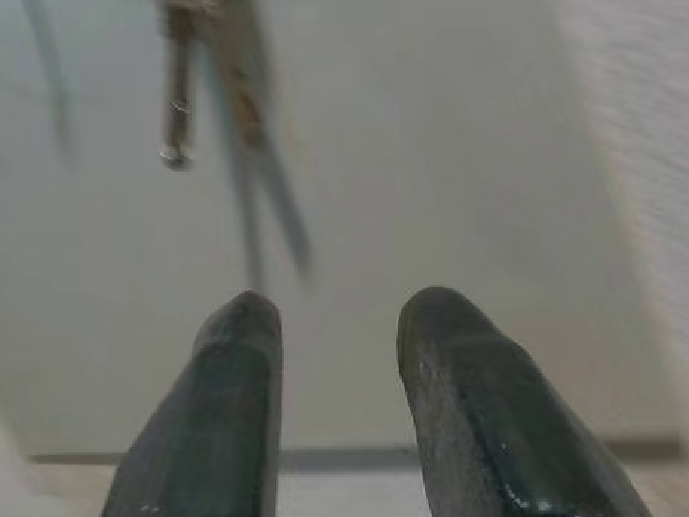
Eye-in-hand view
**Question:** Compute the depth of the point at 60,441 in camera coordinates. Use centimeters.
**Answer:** 23.5 centimeters.

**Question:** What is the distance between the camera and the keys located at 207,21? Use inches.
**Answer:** 5.0 inches.

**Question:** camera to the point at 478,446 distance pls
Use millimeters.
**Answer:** 62 millimeters.

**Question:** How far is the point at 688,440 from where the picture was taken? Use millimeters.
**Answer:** 123 millimeters.

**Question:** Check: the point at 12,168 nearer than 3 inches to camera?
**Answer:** No.

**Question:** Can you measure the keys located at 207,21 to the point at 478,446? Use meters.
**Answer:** 0.103 meters.

